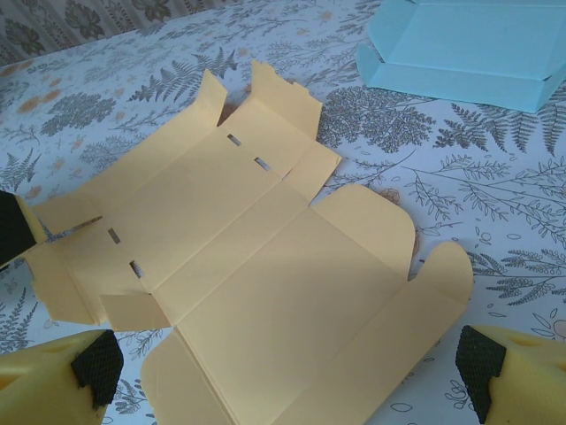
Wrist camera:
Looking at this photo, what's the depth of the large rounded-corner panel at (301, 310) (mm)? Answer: 241
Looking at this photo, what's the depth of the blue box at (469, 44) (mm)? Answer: 339
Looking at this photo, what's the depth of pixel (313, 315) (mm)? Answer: 236
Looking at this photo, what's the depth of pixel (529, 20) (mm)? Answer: 333
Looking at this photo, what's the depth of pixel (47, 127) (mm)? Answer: 481
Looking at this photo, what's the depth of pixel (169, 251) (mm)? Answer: 300
